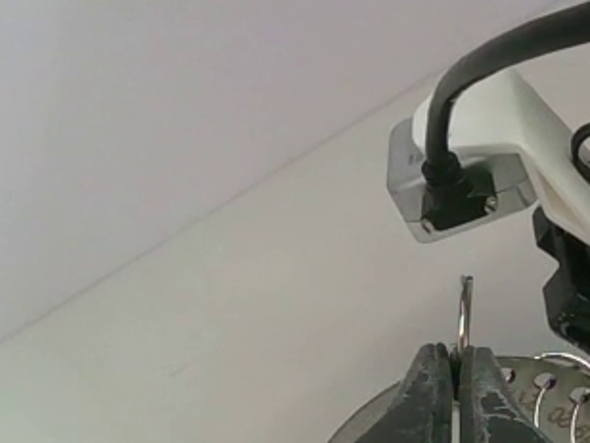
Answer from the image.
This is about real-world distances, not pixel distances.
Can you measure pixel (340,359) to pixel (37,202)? About 29 cm
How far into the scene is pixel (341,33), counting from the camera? About 74 cm
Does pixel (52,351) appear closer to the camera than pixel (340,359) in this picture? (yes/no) No
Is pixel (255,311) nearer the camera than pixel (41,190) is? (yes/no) Yes
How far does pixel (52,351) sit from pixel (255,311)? About 16 cm
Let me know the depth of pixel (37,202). About 65 cm
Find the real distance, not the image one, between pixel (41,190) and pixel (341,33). About 28 cm
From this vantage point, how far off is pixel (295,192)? About 70 cm
